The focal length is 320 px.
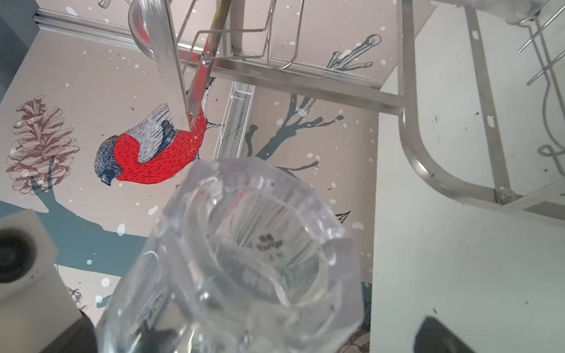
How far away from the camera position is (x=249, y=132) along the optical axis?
809 mm

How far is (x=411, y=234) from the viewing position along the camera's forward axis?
0.543m

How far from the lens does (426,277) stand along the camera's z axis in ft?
1.579

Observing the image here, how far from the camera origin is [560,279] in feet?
0.947

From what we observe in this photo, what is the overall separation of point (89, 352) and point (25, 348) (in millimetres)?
71

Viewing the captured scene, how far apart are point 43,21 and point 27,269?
946 mm

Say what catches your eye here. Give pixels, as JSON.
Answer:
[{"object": "clear glass tumbler", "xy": [249, 274]}]

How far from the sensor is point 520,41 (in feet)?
1.217

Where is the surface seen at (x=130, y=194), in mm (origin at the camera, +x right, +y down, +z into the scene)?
(-355, 37, 723)

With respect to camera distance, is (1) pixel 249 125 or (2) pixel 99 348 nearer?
(2) pixel 99 348

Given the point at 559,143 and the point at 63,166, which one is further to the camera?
the point at 63,166

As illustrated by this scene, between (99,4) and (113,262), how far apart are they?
0.597 metres

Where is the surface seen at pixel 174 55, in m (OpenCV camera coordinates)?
(-0.058, -0.061, 0.164)

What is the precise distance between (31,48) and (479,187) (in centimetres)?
103.7

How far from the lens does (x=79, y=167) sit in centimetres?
72.3

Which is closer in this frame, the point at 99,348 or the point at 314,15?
the point at 99,348

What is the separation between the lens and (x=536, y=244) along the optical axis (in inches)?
12.40

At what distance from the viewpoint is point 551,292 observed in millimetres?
294
